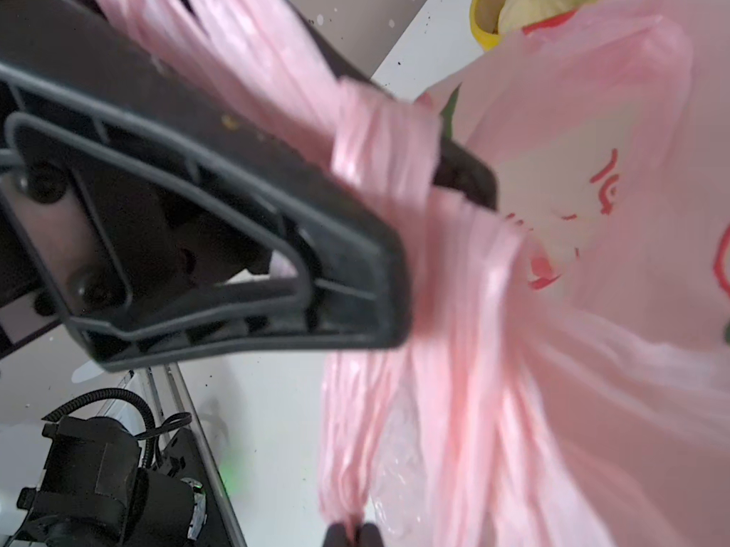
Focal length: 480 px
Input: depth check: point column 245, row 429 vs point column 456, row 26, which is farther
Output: Probably point column 456, row 26.
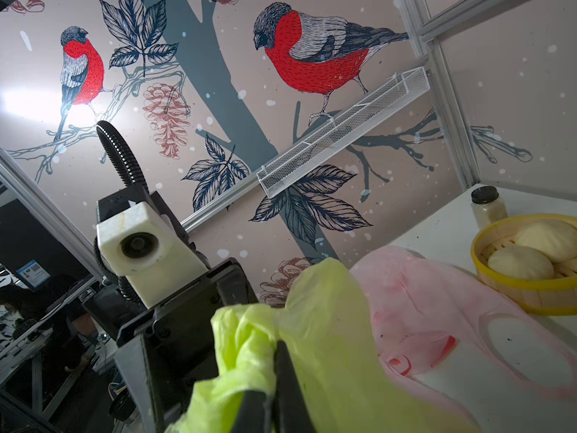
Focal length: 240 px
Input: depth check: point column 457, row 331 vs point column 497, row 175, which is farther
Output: Probably point column 497, row 175.
